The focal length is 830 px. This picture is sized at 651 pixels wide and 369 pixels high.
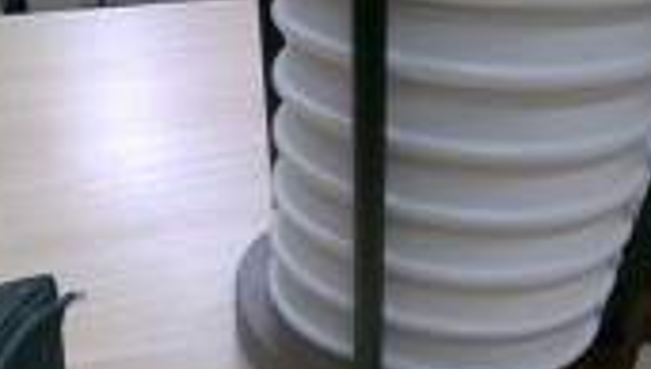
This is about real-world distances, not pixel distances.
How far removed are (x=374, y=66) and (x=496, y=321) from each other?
0.064 m

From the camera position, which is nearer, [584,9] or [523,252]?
[584,9]

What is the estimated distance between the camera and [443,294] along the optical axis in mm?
176

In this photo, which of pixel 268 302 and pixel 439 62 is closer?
pixel 439 62

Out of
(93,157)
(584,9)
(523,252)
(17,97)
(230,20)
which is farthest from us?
(230,20)

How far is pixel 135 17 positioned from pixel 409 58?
0.358 metres

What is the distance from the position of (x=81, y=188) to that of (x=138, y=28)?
0.194 meters

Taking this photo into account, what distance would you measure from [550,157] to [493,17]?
3.0cm

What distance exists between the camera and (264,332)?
202 millimetres

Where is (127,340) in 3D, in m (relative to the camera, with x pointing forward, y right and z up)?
(0.214, -0.052, -0.041)

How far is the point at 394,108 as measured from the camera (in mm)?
160

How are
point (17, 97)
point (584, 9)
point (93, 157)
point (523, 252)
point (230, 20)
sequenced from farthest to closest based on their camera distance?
point (230, 20), point (17, 97), point (93, 157), point (523, 252), point (584, 9)

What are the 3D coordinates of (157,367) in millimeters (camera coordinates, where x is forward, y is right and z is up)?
(204, -42, -46)

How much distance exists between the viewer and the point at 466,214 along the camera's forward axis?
6.51 inches

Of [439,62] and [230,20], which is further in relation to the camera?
[230,20]

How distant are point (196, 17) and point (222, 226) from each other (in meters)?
0.247

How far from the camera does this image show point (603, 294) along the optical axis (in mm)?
195

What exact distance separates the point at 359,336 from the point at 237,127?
182mm

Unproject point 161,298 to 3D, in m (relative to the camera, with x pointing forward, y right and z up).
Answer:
(0.232, -0.047, -0.033)

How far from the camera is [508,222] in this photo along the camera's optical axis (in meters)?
0.166

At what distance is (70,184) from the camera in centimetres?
29.0

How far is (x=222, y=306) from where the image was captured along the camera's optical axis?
9.04 inches

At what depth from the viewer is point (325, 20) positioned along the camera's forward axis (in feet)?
0.544
